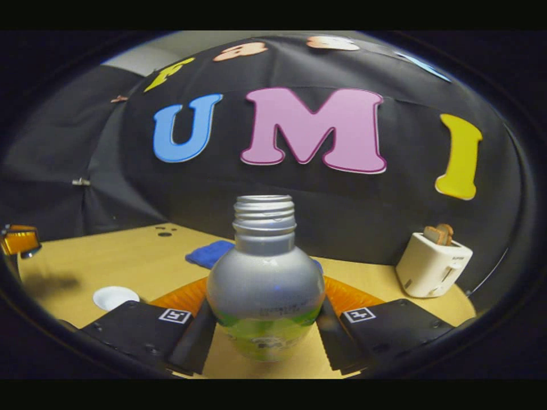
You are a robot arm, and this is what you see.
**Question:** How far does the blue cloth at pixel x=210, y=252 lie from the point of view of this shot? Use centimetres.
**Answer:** 41.3

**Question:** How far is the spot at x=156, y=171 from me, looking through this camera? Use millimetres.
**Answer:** 554

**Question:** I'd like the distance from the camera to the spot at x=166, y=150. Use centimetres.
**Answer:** 48.1

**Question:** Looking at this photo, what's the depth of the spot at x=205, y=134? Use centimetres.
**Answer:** 43.9

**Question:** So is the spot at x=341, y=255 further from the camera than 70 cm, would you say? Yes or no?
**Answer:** no

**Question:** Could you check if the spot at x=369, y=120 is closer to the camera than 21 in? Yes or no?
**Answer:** yes

